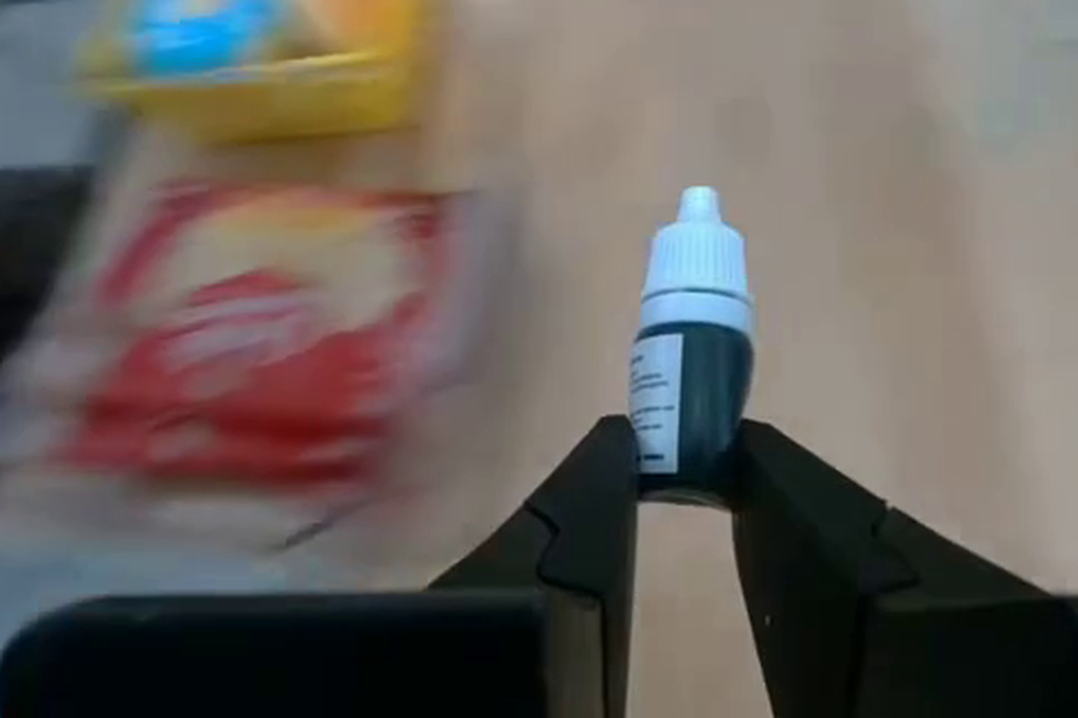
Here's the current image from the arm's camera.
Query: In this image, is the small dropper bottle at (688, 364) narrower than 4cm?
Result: Yes
